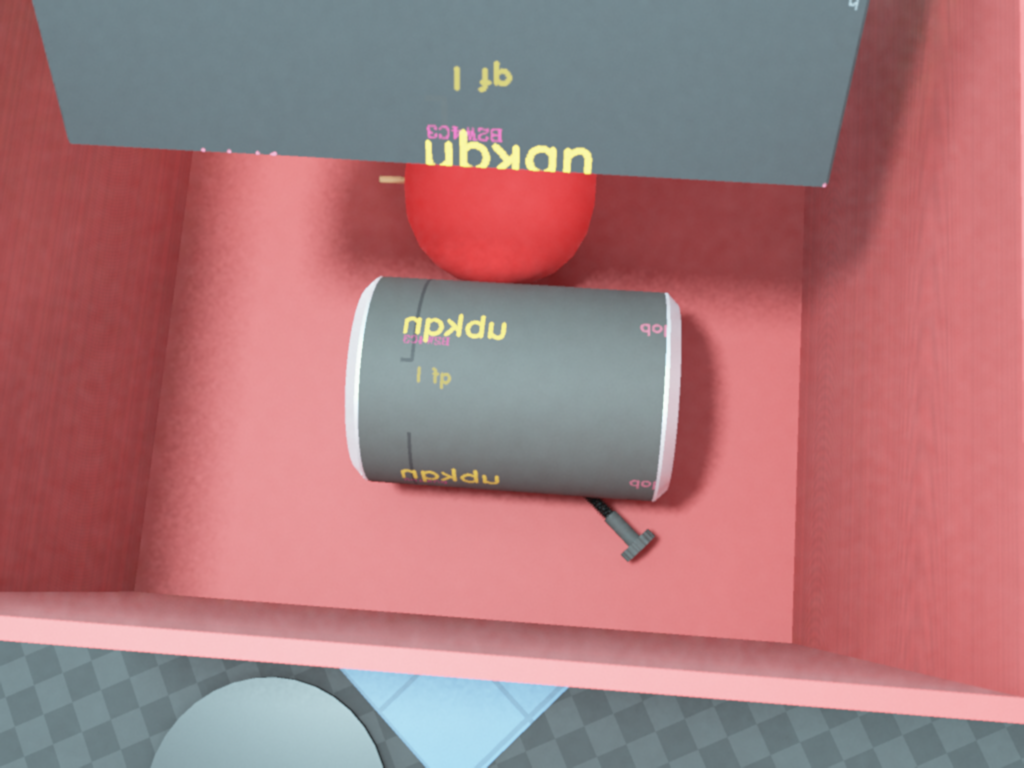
The distance between the lens and the bolt located at 621,528 is 41.4 centimeters.
Between point 346,397 and the can located at 514,387, the distance is 5.7 centimeters.
The picture puts point 138,408 at a depth of 42.2 centimeters.
A string stretched from the bolt located at 621,528 to point 74,256 would measure 21.3 centimeters.
